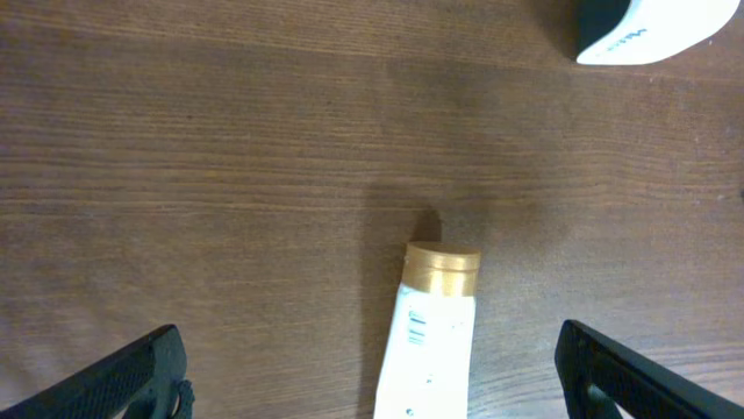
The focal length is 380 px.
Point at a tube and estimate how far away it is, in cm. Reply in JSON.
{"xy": [422, 385], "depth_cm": 23.9}
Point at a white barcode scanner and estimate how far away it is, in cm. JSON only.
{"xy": [634, 30], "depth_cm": 24.8}
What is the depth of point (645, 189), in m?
0.321
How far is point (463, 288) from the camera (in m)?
0.234
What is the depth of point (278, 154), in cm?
24.4
